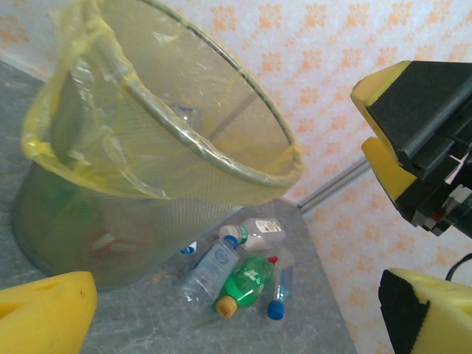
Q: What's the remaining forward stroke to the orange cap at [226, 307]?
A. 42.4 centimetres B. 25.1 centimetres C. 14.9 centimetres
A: B. 25.1 centimetres
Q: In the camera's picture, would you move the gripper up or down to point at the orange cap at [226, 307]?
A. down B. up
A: A. down
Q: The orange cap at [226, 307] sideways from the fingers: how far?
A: left by 1.4 centimetres
